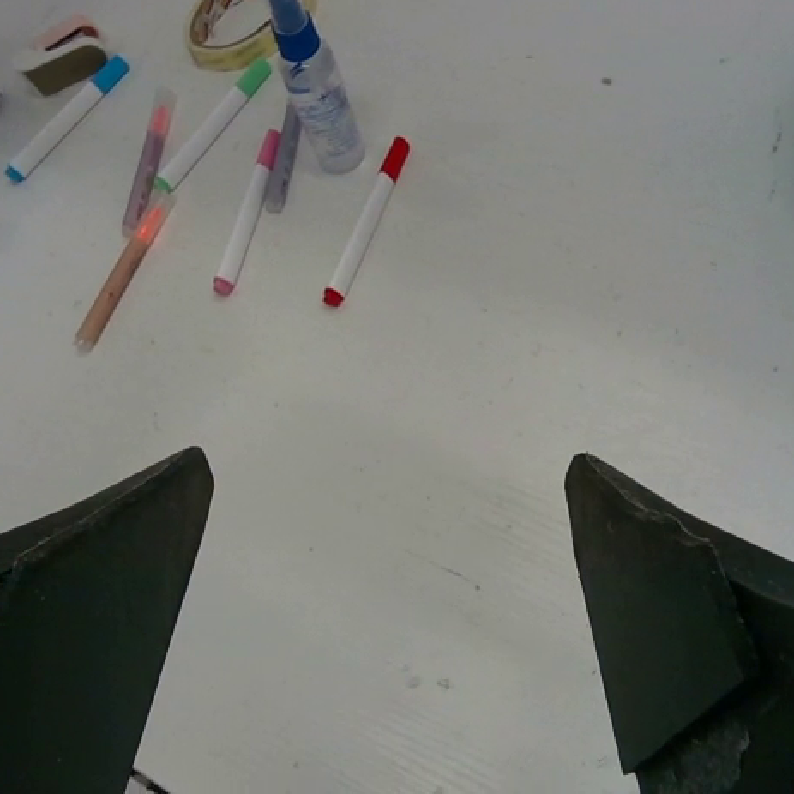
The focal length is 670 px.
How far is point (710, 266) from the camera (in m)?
0.380
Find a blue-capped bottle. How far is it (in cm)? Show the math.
Pixel: (309, 72)
Edge pixels: (285, 82), (335, 64)
Apparent size = √((335 - 285)² + (82 - 64)²) = 53 px
Physical size ≈ 3.0 cm
Distance from the camera = focal length · physical size / apparent size = 670 · 3.0 / 53 = 37.9 cm
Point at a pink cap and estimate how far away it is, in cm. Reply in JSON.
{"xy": [268, 151], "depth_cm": 44.8}
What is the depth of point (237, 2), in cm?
51.5
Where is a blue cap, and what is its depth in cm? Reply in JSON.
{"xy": [295, 31], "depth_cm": 34.6}
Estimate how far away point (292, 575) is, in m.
0.357
